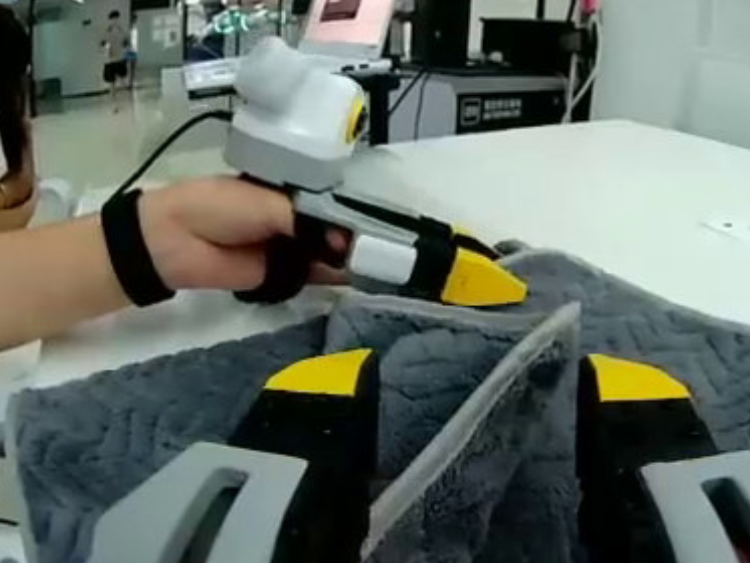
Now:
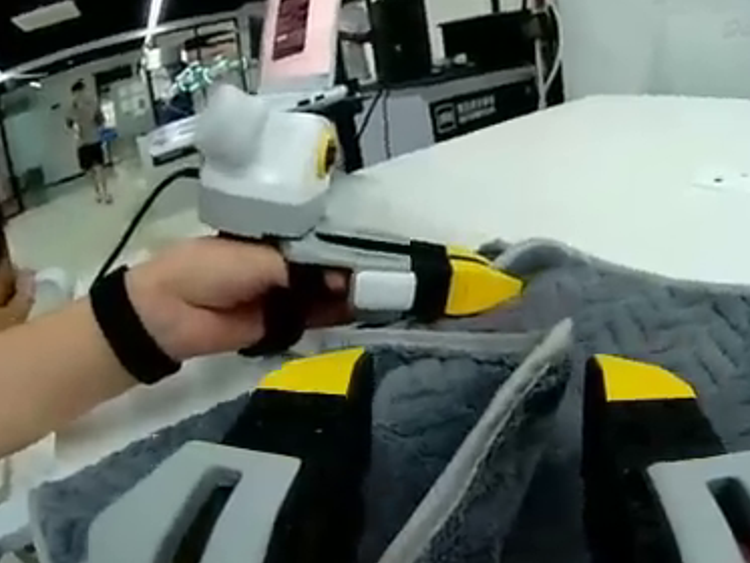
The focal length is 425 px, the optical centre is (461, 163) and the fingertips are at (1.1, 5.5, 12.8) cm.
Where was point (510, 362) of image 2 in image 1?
[517, 338]
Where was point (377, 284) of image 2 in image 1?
[376, 251]
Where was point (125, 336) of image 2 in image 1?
[128, 258]
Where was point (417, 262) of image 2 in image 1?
[423, 240]
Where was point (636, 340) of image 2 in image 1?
[632, 354]
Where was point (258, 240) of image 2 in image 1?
[277, 187]
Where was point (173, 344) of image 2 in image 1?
[171, 272]
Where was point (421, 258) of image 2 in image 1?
[427, 236]
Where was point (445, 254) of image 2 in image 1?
[449, 234]
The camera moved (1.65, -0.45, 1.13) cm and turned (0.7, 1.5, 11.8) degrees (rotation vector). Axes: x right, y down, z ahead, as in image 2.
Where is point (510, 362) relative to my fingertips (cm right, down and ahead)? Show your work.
In image 1: (517, 338)
Lens distortion: too large to triangulate
Depth by eye ≈ 15.1 cm
Right of the camera ≈ 1.9 cm
Down from the camera ≈ 7.7 cm
From the fingertips = (right, down, depth) - fingertips = (1.9, 7.7, 15.1) - (1.1, 5.5, 12.8) = (0.8, 2.2, 2.3) cm
Between the fingers? no
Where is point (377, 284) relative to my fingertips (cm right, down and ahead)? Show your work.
In image 1: (376, 251)
Lens distortion: too large to triangulate
Depth by eye ≈ 19.1 cm
Right of the camera ≈ -3.9 cm
Down from the camera ≈ 5.7 cm
From the fingertips = (right, down, depth) - fingertips = (-3.9, 5.7, 19.1) - (1.1, 5.5, 12.8) = (-5.0, 0.2, 6.3) cm
Between the fingers? no
